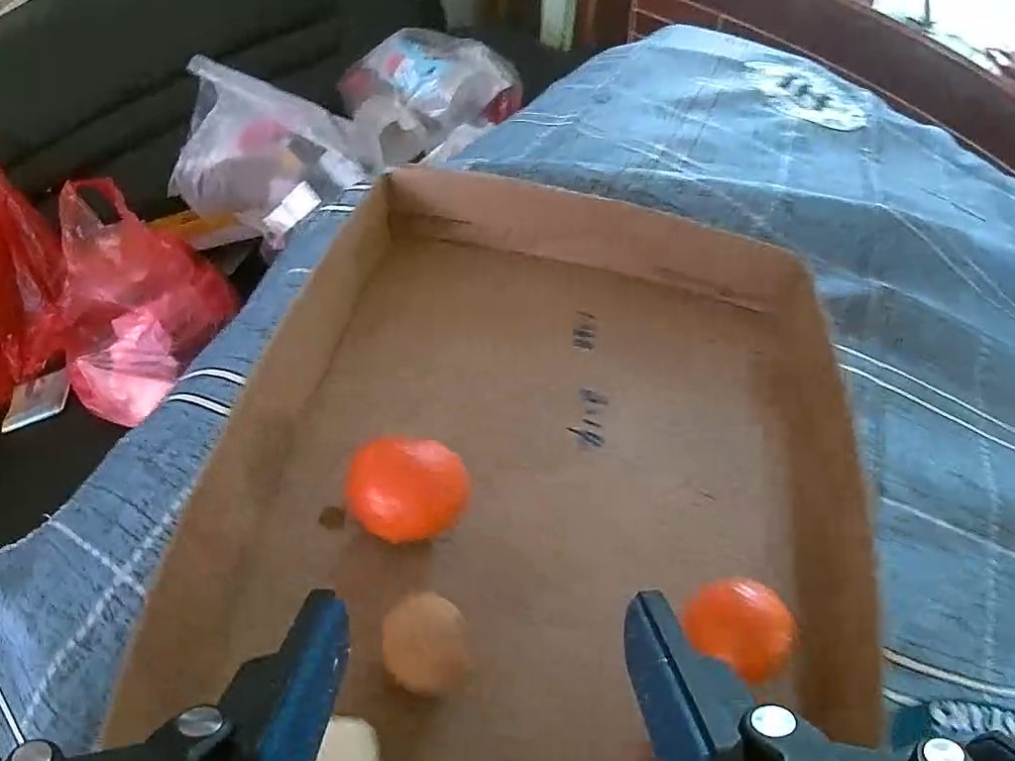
Given the shallow cardboard tray located at x=832, y=389, is the brown round fruit located at x=425, y=644 down or up from it in the picture?
Answer:
Down
Which way across the photo must the shallow cardboard tray located at x=832, y=389 be dragged so that it reaches the brown round fruit located at x=425, y=644? Answer right or left.
Answer:
Left
Is the brown round fruit located at x=425, y=644 narrow enough to fit between gripper fingers opened all the way to 4.2 centimeters? True or false?
Answer:
True
